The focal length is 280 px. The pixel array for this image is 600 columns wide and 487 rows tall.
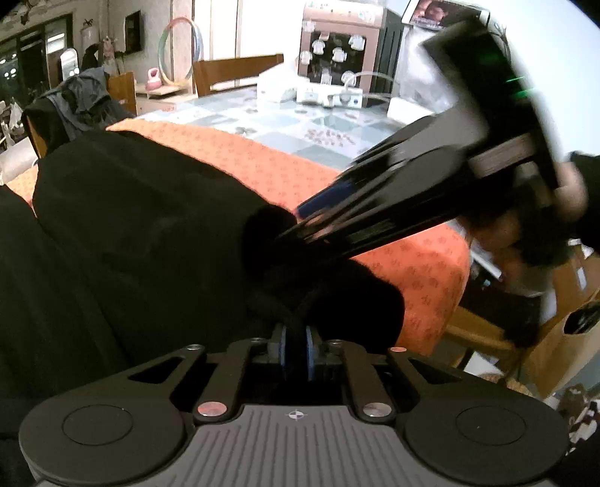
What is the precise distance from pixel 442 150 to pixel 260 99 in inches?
29.38

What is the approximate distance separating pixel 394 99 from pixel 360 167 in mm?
522

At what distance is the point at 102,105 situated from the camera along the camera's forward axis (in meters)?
0.62

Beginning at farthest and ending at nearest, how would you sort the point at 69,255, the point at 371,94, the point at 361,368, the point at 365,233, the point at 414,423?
the point at 371,94 > the point at 69,255 > the point at 365,233 > the point at 361,368 > the point at 414,423

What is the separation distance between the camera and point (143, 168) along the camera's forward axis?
0.34 metres

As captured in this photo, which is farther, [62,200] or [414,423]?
[62,200]

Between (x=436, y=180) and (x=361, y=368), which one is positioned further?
(x=436, y=180)

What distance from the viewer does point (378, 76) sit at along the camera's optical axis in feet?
2.27

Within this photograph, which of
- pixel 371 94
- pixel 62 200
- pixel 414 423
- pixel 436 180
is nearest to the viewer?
pixel 414 423

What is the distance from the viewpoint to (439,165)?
117 mm

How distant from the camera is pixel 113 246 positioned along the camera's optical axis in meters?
0.23

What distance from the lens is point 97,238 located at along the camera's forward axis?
23.3cm

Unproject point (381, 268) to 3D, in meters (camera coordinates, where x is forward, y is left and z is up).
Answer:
(0.265, -0.084, -0.008)

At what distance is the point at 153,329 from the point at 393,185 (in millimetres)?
176

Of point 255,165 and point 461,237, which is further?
point 255,165

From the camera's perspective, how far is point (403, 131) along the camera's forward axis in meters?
0.18

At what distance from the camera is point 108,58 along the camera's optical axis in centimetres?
283.4

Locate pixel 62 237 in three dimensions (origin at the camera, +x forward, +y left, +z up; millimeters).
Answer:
(223, 251, 25)

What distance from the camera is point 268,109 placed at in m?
0.64

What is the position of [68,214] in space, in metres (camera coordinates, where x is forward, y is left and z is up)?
(0.258, 0.280, 0.058)

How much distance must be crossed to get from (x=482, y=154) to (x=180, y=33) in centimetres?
355.9

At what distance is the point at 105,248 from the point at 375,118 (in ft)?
2.29

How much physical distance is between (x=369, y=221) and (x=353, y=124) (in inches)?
22.44
